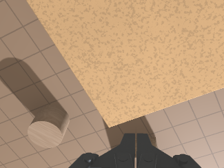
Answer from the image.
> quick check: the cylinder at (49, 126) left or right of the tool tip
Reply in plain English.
To bring the tool in line with the cylinder at (49, 126), nudge it left.
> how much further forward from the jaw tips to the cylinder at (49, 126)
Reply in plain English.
The approach-axis offset between the TCP and the cylinder at (49, 126) is 12.4 cm.
